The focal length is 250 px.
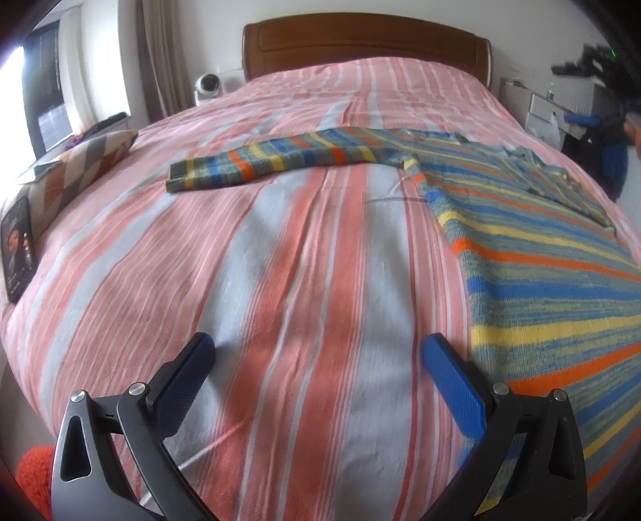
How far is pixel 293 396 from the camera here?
86mm

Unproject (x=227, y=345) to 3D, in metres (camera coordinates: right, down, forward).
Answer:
(-0.040, 0.037, 0.101)

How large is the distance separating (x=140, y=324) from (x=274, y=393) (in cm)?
8.4

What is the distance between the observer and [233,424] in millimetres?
77

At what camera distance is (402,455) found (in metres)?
0.068

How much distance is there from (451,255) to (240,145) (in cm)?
29.2

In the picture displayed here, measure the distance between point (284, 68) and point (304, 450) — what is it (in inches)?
76.35

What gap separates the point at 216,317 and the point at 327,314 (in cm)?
5.4

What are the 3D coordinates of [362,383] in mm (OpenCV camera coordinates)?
(18, 48, 90)

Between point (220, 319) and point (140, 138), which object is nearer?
point (220, 319)

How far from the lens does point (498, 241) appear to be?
5.37 inches

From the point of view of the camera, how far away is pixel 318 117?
0.388m

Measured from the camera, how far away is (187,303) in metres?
0.117

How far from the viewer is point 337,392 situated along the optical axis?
0.087m

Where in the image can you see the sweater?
[533, 257]

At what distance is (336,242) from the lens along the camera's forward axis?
0.483ft

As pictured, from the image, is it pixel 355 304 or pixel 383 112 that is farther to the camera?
pixel 383 112

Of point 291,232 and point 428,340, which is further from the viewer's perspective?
point 291,232

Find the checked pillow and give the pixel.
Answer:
(80, 168)
